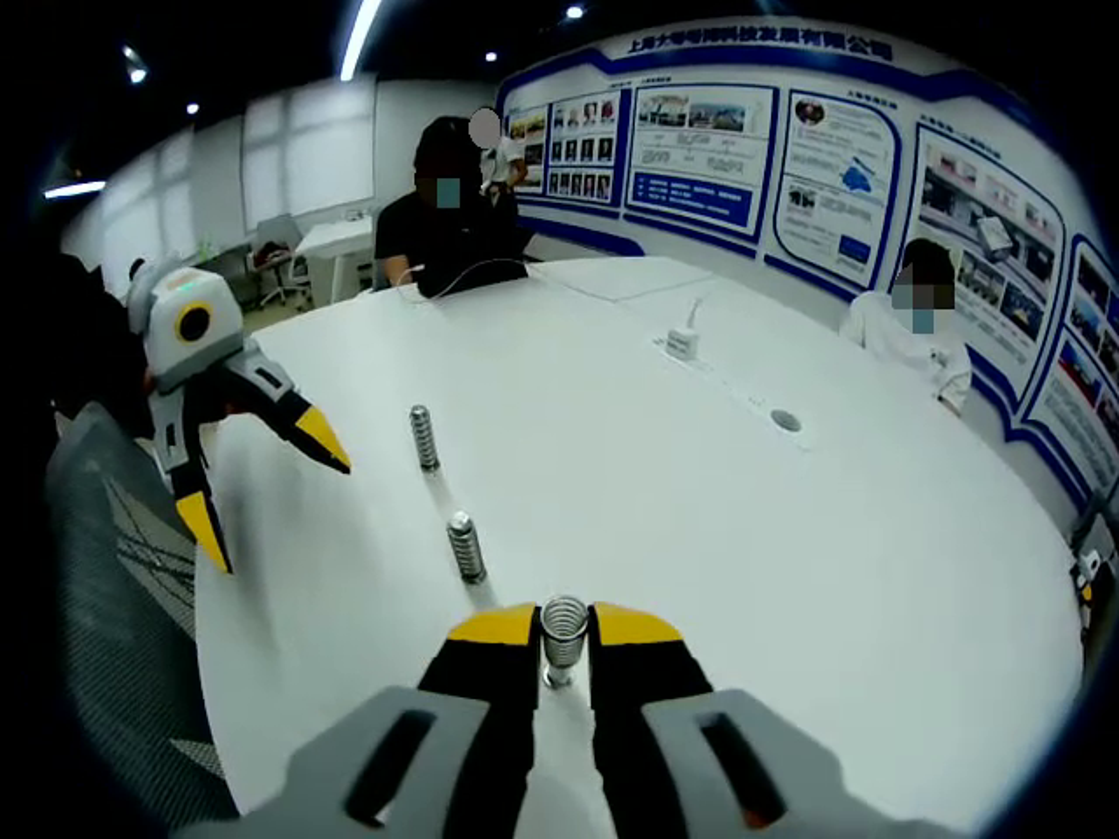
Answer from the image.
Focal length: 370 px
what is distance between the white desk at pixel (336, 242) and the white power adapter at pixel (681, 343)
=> The real-world distance between the white desk at pixel (336, 242) and the white power adapter at pixel (681, 343) is approximately 191.5 cm.
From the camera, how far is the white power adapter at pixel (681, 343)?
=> The image puts the white power adapter at pixel (681, 343) at a depth of 45.1 cm.
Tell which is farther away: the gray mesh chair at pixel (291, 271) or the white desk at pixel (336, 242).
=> Between the gray mesh chair at pixel (291, 271) and the white desk at pixel (336, 242), the greater distance from the camera belongs to the gray mesh chair.
